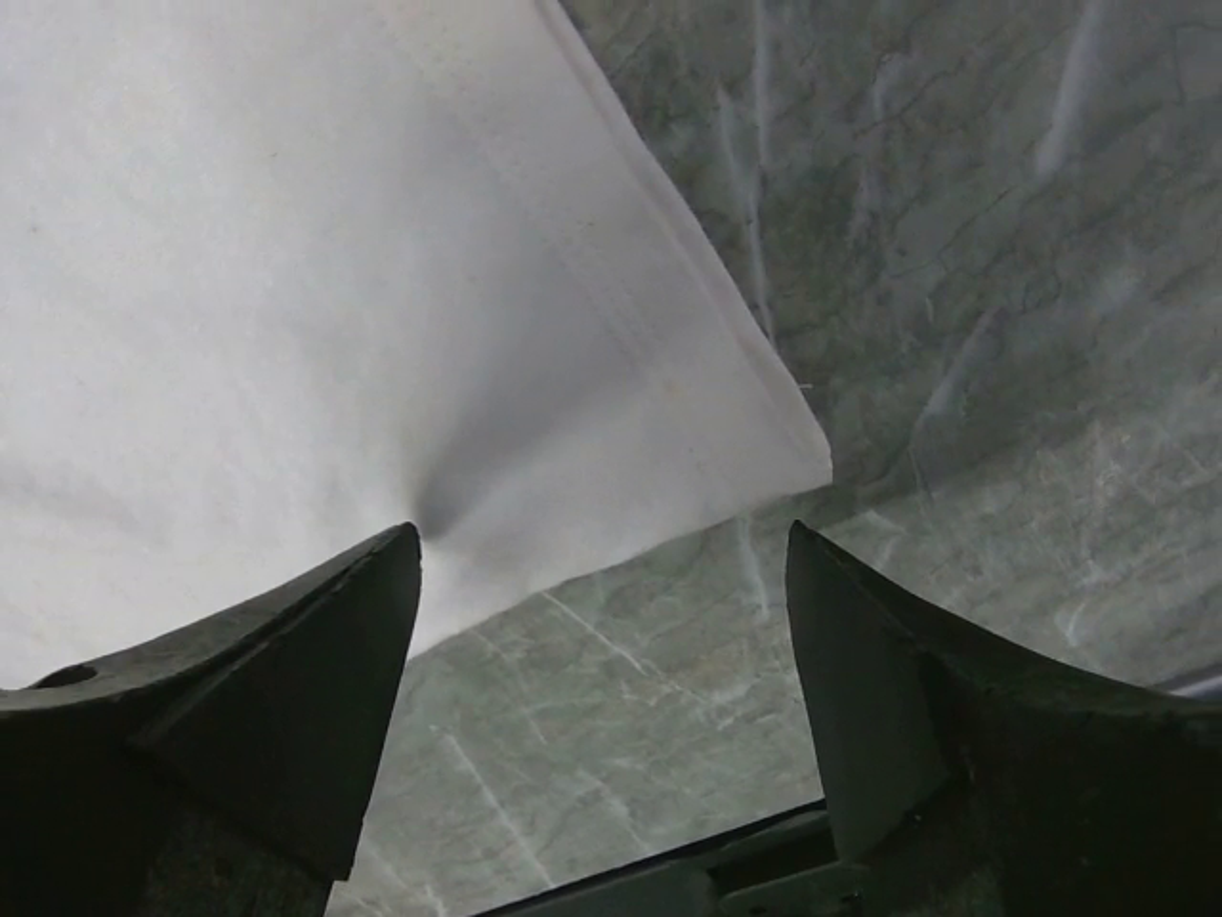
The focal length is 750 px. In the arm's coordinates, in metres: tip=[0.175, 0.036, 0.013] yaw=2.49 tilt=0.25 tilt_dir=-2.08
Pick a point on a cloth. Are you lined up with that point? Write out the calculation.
Cloth: pixel (289, 287)
Going straight down, the gripper lands at: (602, 523)
Error right in the image ≈ -0.051 m
Error up in the image ≈ 0.052 m
Image right, in the arm's axes = (cos(yaw), sin(yaw)) = (cos(2.49), sin(2.49)) = (-0.795, 0.606)
Image up, in the arm's axes = (-sin(yaw), cos(yaw)) = (-0.606, -0.795)
Move = error right × image right + error up × image up = -0.051 × (-0.795, 0.606) + 0.052 × (-0.606, -0.795) = (0.009, -0.072) m
Target = tip + move = (0.175, 0.036) + (0.009, -0.072) = (0.184, -0.036) m
Length of the move = √(0.009² + (-0.072)²) = 0.073 m
Lined up (within 0.02 m)? 0.073 ≥ 0.02, so no
